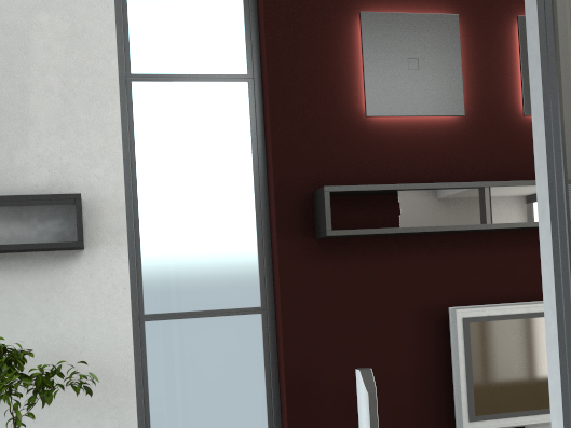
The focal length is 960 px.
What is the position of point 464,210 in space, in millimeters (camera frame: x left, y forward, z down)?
(-1125, 5954, -22)

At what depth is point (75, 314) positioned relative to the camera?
226 inches

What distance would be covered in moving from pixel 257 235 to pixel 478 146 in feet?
5.20

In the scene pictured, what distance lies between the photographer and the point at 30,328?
569 centimetres

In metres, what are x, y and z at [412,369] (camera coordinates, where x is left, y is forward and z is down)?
(-0.82, 6.11, 1.00)

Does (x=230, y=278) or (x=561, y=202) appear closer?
(x=561, y=202)

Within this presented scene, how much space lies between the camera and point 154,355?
602cm

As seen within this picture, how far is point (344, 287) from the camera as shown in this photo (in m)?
6.06

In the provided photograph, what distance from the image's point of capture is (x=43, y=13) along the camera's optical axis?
19.2ft

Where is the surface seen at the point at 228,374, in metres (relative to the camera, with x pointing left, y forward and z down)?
(0.36, 6.09, 1.02)

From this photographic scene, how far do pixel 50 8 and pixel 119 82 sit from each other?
1.91 feet

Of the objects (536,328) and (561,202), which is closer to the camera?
(561,202)

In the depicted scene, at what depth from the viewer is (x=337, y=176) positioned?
6.12 meters

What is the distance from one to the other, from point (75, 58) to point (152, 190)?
2.96 feet

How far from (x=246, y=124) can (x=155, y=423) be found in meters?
1.97

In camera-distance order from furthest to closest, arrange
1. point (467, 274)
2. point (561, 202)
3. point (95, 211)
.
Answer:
point (467, 274)
point (95, 211)
point (561, 202)

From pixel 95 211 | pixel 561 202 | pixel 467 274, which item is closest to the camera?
pixel 561 202

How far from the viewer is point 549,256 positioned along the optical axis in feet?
5.69

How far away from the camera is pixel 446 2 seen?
6.37 meters

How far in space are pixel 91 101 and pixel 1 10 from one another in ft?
2.34

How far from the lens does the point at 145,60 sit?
6168 millimetres

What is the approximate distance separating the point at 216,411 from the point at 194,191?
4.58ft
